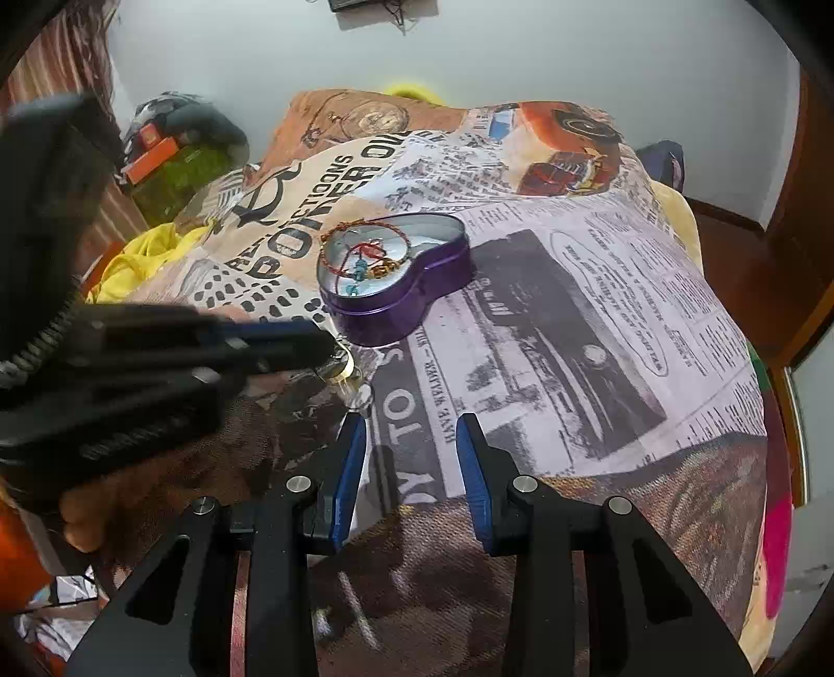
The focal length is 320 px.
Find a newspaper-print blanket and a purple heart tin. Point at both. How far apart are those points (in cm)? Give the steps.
Newspaper-print blanket: at (595, 355), depth ~ 14.6 cm
Purple heart tin: at (380, 311), depth ~ 16.4 cm
Gap across the image ~ 11.2 cm
Depth gap = 16.4 - 14.6 = 1.8 cm
Straight-line distance = sqrt(gap across the image**2 + depth gap**2) = sqrt(11.2**2 + 1.8**2) = 11.3 cm
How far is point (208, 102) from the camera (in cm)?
108.9
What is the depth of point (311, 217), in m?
0.268
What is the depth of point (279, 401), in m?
0.168
